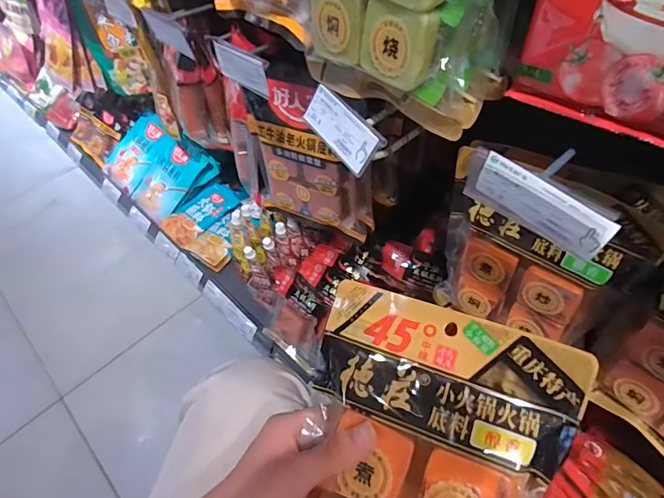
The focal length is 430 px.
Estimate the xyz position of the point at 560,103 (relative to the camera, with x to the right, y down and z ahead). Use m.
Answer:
(0.163, -0.104, 0.307)

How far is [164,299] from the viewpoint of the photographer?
1259mm

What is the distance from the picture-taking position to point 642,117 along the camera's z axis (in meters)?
0.267

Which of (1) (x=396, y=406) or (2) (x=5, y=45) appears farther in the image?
(2) (x=5, y=45)

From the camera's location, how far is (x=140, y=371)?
3.457ft

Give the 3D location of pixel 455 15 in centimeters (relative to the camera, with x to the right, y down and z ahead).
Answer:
(8.5, -16.2, 29.8)

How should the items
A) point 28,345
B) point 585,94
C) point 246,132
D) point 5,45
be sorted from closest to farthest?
1. point 585,94
2. point 246,132
3. point 28,345
4. point 5,45

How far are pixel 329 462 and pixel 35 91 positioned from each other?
5.662 feet

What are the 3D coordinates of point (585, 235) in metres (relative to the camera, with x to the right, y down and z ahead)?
(0.169, -0.009, 0.286)

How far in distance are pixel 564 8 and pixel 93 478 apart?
118.2 cm

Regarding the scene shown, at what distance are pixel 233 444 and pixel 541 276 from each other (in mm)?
330

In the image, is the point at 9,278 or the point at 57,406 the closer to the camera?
the point at 57,406

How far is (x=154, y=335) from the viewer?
1.078 metres

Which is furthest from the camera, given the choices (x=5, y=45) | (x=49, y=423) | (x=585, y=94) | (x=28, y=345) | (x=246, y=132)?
(x=5, y=45)

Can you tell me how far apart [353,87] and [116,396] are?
0.968 m

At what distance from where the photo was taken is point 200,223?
1013 mm

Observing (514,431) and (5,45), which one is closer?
(514,431)

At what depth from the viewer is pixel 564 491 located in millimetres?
506

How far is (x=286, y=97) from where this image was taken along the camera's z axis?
0.584 m

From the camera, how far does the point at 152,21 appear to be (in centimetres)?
59.8

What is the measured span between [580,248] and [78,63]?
126.1 centimetres

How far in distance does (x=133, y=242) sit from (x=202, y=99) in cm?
68.0

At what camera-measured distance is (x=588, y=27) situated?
261mm
